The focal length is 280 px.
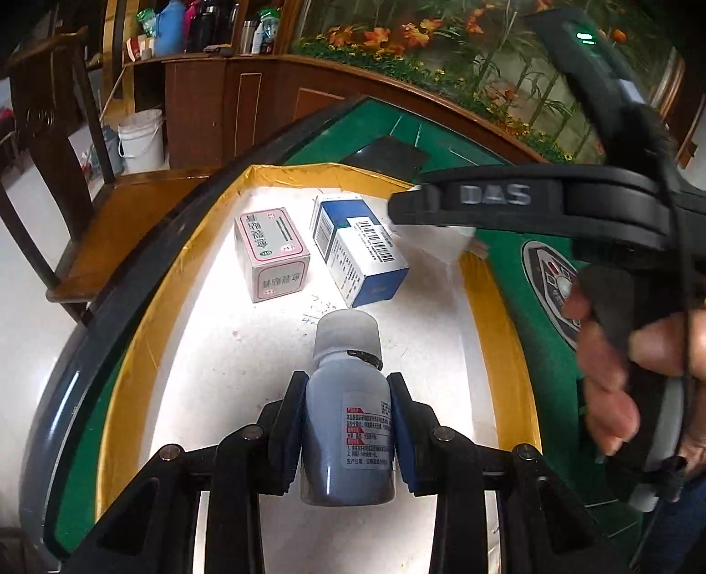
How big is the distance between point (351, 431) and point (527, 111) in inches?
57.79

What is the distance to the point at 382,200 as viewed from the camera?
219 mm

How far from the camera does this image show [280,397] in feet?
0.421

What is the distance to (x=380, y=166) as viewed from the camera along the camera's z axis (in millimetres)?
296

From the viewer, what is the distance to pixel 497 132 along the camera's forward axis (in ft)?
3.193

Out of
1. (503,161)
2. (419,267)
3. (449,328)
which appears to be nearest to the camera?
(449,328)

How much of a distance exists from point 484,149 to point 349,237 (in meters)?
0.565

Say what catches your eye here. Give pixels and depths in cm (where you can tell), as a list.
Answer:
- green desk (500, 284)
- tray (132, 357): 8.5 cm

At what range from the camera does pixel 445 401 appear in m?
0.153

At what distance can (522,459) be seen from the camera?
0.059 metres

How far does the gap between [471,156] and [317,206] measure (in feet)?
1.456

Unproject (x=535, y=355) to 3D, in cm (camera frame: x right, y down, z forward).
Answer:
(16.1, 5.7, 20.3)

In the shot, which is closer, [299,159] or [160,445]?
[160,445]

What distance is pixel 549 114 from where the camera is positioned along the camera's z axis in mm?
894

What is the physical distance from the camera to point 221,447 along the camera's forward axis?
64mm

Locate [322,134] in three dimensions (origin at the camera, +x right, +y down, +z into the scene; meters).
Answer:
(-0.039, -0.205, 0.334)

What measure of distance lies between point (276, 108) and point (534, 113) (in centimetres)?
123.6

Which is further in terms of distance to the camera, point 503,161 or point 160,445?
point 503,161
